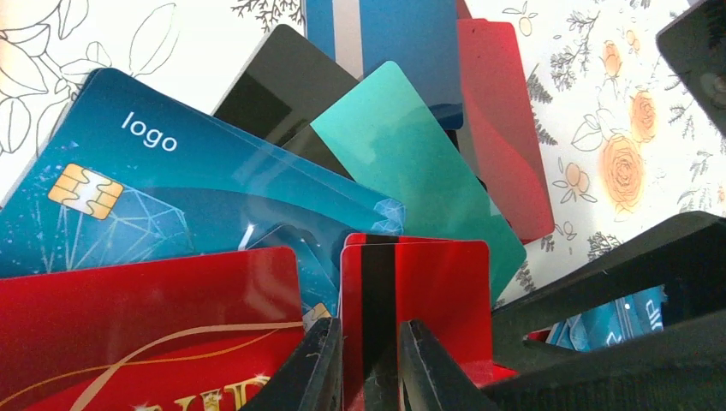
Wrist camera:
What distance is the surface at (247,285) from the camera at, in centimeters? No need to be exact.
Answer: Looking through the camera, the surface at (247,285) is about 9 cm away.
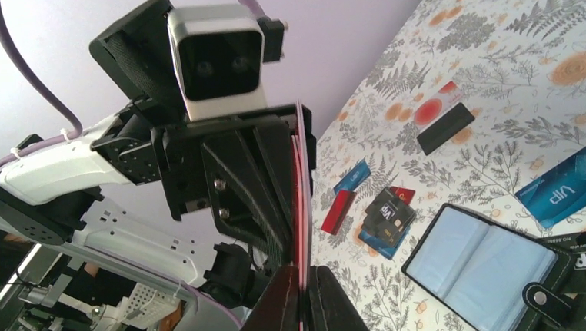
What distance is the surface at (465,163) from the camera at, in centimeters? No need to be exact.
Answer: Looking through the camera, the surface at (465,163) is about 43 cm away.
